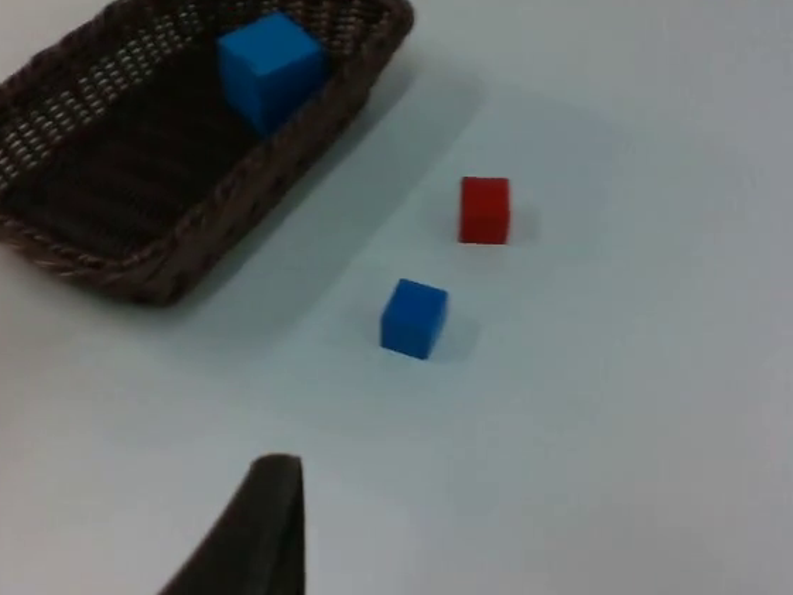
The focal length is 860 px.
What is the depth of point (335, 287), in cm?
50.2
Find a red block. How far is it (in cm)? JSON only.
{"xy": [482, 209], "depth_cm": 50.0}
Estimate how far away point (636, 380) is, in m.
0.450
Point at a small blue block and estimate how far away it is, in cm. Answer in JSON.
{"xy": [414, 320], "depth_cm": 44.8}
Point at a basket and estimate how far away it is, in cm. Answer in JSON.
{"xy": [74, 263], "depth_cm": 43.8}
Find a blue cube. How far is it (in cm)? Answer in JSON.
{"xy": [272, 67], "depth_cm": 53.5}
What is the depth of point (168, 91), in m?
0.614
